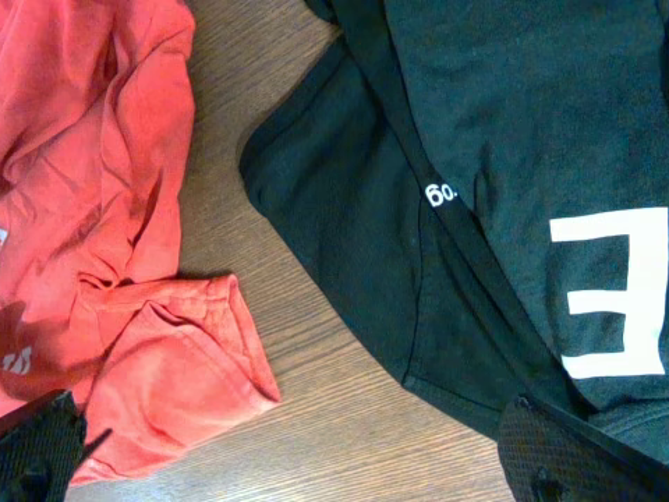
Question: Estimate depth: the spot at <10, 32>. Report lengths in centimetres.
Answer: 28.0

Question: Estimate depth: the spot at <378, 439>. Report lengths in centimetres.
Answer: 28.1

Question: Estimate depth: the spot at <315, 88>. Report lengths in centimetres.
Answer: 26.1

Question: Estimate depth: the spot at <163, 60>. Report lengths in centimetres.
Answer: 26.2

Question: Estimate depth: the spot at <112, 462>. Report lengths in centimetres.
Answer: 30.1

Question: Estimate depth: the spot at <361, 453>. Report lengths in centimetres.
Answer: 28.5

